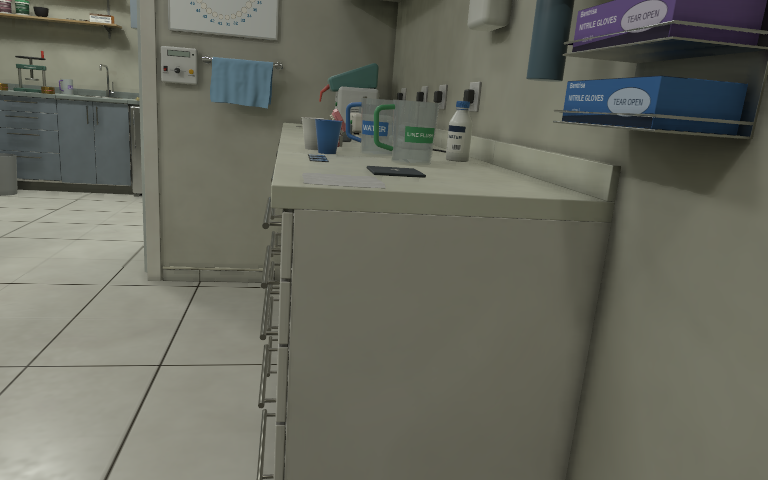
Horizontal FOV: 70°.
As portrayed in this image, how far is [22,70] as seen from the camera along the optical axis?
205.86 inches

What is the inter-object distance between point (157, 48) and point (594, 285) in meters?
2.49

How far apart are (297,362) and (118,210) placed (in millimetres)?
4203

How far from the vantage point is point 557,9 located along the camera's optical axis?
903 millimetres

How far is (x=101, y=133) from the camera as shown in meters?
4.98

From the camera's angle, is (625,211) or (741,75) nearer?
(741,75)

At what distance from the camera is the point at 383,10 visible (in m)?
2.80

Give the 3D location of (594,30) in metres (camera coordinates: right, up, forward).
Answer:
(0.293, 0.292, 0.763)

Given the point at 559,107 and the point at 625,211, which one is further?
the point at 559,107

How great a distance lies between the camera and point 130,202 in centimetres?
487.0

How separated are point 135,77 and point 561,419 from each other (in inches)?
218.79

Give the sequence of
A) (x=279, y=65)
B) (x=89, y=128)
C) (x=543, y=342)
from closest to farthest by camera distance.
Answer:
(x=543, y=342), (x=279, y=65), (x=89, y=128)

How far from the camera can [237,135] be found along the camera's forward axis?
2836 millimetres

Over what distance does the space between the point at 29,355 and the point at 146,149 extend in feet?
3.77

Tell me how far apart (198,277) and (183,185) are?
0.50 meters

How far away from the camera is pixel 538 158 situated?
1154mm

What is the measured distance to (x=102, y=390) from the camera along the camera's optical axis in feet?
6.08

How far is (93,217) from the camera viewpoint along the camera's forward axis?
4223mm

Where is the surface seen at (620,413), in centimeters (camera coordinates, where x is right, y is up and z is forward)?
(37.9, -27.8, 87.7)

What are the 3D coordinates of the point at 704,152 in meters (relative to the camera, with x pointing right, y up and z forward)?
(0.421, 0.115, 0.719)

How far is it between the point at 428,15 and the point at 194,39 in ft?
4.01

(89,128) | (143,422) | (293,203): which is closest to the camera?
(293,203)

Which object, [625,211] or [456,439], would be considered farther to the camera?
[456,439]
